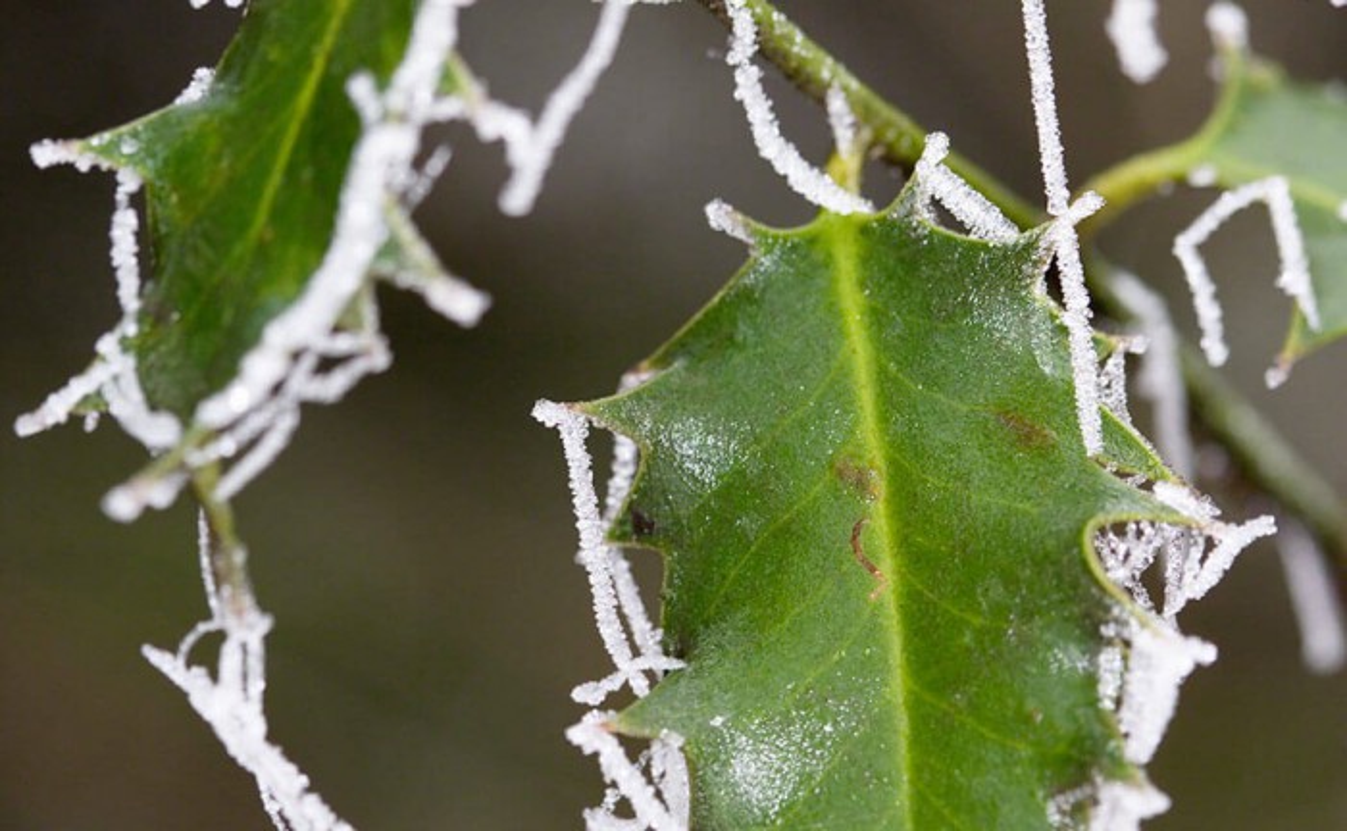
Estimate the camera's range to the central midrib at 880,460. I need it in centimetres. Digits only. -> 16.4
